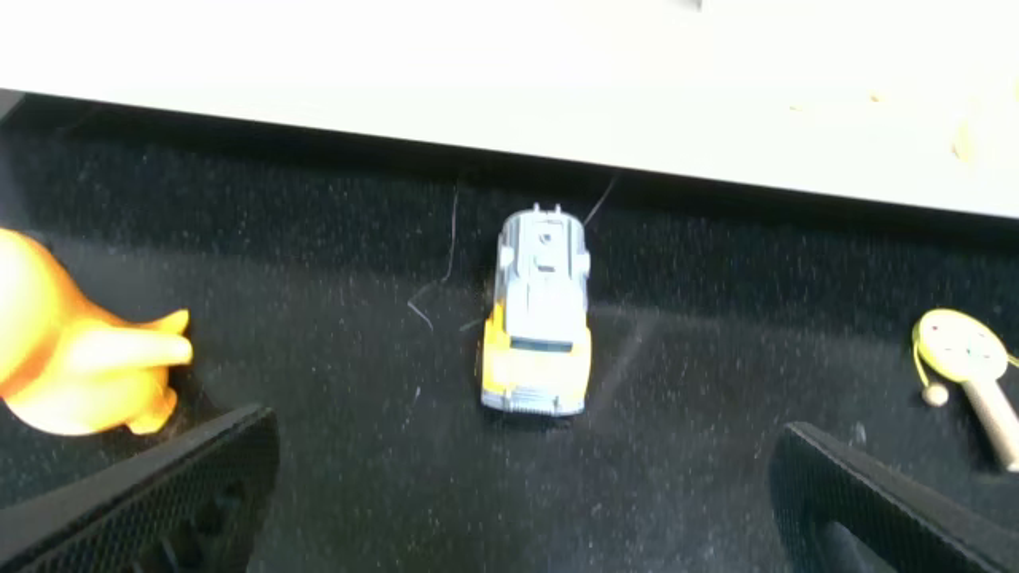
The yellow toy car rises 71 mm from the work surface.
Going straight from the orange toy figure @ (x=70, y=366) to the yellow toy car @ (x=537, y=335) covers 200 mm.
